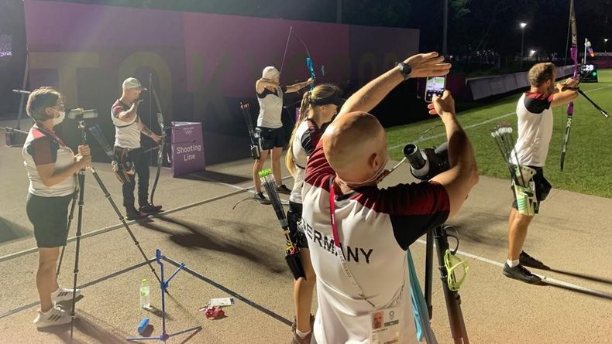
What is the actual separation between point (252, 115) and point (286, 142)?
173cm

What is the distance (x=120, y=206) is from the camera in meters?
7.15

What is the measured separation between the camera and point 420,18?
40.4 meters

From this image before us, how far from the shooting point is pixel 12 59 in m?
22.1

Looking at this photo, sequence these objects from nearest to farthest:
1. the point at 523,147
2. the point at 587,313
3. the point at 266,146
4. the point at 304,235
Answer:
the point at 304,235, the point at 587,313, the point at 523,147, the point at 266,146

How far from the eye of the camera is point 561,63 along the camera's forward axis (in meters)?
61.9

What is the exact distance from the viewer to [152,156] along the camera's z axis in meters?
10.4

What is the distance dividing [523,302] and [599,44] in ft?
236

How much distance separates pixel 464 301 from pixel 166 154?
23.5 feet

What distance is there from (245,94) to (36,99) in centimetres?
1249

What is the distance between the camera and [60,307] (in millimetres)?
4188

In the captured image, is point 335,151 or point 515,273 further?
point 515,273

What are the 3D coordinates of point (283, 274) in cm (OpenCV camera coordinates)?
(-23, 106, 489)

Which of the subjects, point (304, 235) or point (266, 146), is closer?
point (304, 235)

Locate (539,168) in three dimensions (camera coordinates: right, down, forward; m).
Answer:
(2.35, -0.03, 4.81)

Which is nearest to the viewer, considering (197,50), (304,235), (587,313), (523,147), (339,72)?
(304,235)

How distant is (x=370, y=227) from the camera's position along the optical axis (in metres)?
1.76

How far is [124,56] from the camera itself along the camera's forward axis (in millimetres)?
11984

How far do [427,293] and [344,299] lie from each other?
3.27 feet

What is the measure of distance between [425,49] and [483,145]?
1298 inches

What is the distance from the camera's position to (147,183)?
6836 millimetres

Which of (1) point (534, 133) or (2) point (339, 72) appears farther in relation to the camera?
(2) point (339, 72)

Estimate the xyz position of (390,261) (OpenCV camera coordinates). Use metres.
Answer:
(0.32, 0.34, 1.83)
